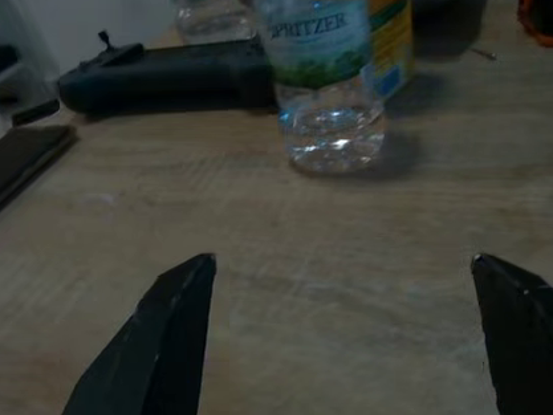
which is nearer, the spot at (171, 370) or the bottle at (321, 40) The nearer one is the spot at (171, 370).
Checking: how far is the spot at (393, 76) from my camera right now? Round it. It's 0.37 m away.
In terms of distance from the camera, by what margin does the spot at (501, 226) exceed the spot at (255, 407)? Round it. Close to 0.05 m.
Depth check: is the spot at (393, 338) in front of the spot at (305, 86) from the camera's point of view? yes
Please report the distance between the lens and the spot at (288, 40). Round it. Maybe 0.27 m.
